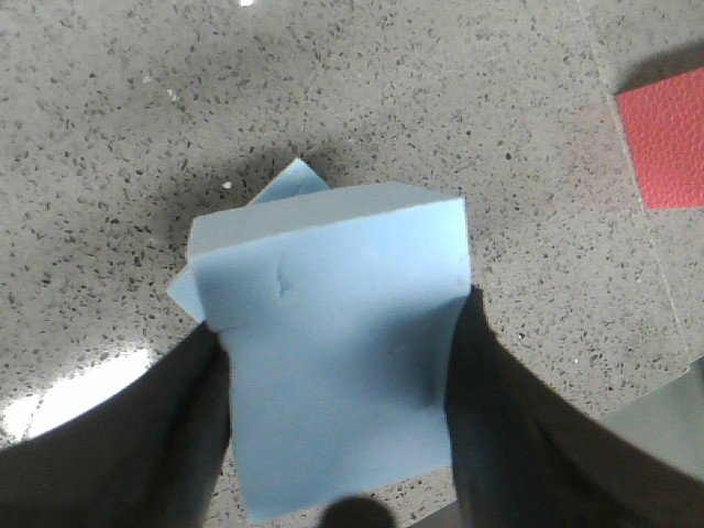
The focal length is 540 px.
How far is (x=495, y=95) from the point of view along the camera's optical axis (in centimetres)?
25.7

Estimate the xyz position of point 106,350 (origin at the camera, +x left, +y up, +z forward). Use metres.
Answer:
(0.097, -0.044, 0.214)

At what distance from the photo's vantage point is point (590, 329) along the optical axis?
0.27 m

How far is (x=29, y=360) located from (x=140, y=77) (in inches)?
4.62

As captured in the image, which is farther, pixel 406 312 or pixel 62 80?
pixel 62 80

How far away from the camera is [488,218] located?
0.26 metres

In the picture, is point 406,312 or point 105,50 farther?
point 105,50

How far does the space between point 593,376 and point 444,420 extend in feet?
0.60

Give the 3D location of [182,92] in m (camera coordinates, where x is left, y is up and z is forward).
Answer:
(0.069, 0.059, 0.220)

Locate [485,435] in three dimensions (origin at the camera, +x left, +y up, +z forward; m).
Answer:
(-0.024, -0.035, 0.097)

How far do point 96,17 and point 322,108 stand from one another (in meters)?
0.10

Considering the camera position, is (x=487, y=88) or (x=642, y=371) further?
(x=642, y=371)

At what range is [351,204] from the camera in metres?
0.12

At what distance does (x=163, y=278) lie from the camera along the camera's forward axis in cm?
21.9

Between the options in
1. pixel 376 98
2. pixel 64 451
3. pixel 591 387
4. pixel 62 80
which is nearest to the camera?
pixel 64 451

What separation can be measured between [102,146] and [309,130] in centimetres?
8.3

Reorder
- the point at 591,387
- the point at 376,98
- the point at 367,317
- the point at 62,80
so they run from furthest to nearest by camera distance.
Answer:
the point at 591,387, the point at 376,98, the point at 62,80, the point at 367,317

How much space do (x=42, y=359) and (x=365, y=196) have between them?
0.15 meters

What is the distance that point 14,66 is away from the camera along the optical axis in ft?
0.67

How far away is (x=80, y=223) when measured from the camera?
21.1 cm

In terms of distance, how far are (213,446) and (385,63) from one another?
18.8 cm

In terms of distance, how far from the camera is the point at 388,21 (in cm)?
24.3

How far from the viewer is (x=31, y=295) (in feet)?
0.68
